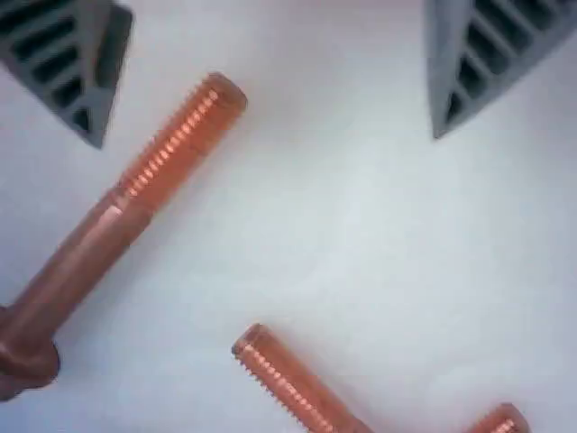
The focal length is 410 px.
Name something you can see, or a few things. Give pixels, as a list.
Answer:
- single bolt (118, 217)

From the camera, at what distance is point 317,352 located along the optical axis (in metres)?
0.150
